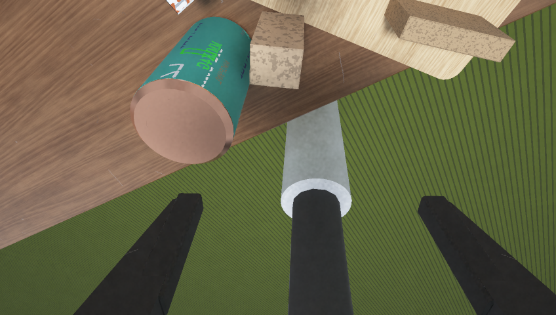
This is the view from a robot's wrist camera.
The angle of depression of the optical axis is 48°.
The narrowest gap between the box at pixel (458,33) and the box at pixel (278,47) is 6.5 cm.
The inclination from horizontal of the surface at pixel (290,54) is 0°.
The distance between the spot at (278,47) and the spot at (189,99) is 6.9 cm.
